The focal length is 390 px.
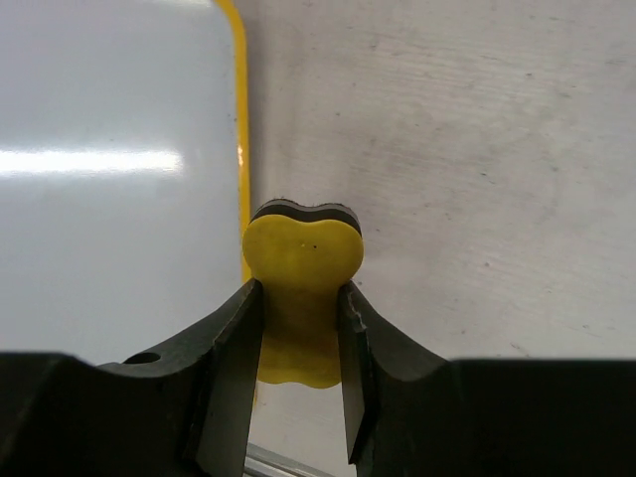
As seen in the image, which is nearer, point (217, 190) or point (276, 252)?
point (276, 252)

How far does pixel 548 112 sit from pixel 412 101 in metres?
0.065

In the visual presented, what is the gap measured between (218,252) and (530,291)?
0.190m

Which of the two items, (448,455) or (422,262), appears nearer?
(448,455)

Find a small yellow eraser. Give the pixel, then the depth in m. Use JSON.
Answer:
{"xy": [300, 303], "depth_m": 0.138}

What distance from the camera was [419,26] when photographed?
19.2 cm

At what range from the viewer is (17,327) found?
1.082 feet

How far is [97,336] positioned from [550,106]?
13.50 inches

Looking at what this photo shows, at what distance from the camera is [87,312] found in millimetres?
303

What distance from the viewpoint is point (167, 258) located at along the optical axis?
0.884 ft

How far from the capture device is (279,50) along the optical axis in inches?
8.36

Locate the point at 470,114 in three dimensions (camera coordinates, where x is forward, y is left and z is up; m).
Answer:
(0.197, -0.078, 0.066)

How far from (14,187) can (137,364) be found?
298mm

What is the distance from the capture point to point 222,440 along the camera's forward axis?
7.8 centimetres

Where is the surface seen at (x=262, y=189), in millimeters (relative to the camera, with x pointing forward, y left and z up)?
(238, 34, 34)

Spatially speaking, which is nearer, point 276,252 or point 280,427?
point 276,252

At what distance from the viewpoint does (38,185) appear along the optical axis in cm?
28.1

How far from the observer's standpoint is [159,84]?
236 mm
